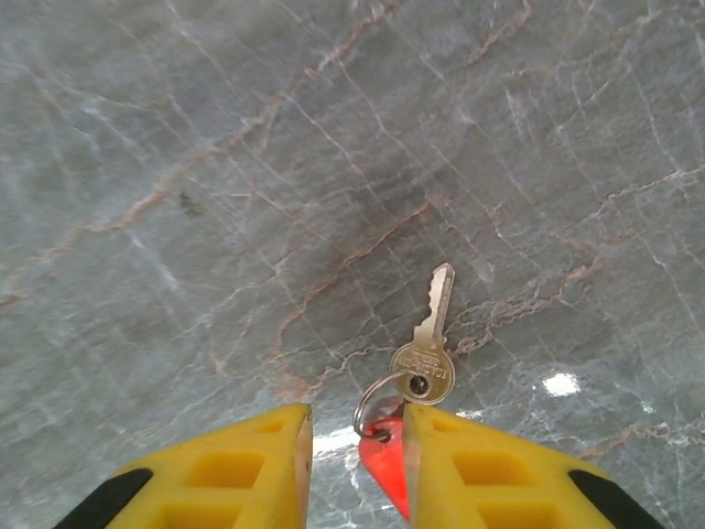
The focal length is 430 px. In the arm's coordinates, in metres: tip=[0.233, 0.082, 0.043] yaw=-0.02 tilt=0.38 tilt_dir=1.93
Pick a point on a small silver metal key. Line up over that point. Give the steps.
Small silver metal key: pixel (430, 353)
Where the gripper would land: (374, 370)
Gap right in the image ≈ 0.016 m
Gap up in the image ≈ 0.006 m
Image right, in the arm's axes = (cos(yaw), sin(yaw)) = (cos(-0.02), sin(-0.02)) = (1.000, -0.020)
Image up, in the arm's axes = (-sin(yaw), cos(yaw)) = (0.020, 1.000)
Move = gap right × image right + gap up × image up = 0.016 × (1.000, -0.020) + 0.006 × (0.020, 1.000) = (0.016, 0.006) m
Goal = tip + move = (0.233, 0.082) + (0.016, 0.006) = (0.249, 0.088) m
Length of the move = √(0.016² + 0.006²) = 0.017 m
Lined up before the move (within 0.02 m)? 0.017 < 0.02, so yes
